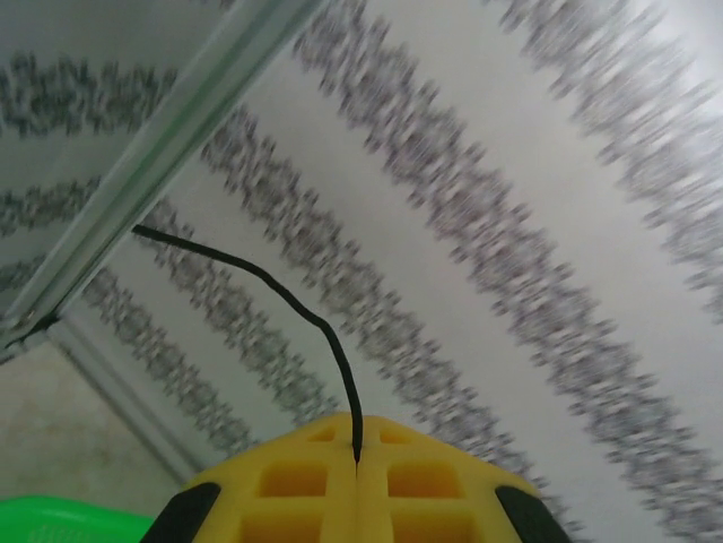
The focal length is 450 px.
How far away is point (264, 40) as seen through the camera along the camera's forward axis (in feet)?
1.165

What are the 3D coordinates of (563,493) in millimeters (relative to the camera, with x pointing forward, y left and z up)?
(436, -207, -216)

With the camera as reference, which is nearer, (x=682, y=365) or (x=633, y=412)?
(x=682, y=365)

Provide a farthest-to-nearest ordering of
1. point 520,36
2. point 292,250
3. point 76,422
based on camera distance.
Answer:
1. point 76,422
2. point 292,250
3. point 520,36

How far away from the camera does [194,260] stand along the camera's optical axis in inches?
18.69

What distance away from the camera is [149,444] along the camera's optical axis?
1.842ft

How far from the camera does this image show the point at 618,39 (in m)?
0.295

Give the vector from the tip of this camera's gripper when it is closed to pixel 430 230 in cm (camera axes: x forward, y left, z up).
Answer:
(29.0, -6.5, 7.3)

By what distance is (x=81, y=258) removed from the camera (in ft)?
1.629

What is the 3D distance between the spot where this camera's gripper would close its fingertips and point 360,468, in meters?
0.025

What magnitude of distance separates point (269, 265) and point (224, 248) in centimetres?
5.3

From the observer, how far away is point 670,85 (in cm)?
29.5

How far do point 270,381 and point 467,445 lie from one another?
0.222 metres

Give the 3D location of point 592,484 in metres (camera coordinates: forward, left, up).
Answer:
(0.422, -0.229, -0.201)

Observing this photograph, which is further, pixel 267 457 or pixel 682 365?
pixel 682 365

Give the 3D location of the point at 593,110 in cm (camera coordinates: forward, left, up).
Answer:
(31.5, -17.1, 11.8)

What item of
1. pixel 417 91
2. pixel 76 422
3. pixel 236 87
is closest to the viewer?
pixel 417 91

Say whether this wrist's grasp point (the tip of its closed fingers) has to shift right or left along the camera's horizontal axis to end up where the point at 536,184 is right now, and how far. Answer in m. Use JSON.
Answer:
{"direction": "right", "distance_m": 0.141}

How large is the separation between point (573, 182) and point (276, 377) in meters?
0.353

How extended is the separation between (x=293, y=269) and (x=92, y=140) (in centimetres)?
20.2

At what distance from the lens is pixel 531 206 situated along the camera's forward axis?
1.152ft

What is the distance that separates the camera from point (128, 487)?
0.503 m

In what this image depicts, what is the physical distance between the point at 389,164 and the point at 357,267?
10.0 centimetres

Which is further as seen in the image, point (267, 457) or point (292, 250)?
point (292, 250)

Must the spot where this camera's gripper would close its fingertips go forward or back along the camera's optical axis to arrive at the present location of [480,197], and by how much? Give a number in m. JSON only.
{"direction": "forward", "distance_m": 0.267}

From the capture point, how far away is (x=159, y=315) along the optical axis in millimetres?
519

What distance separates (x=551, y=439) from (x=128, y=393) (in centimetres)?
50.6
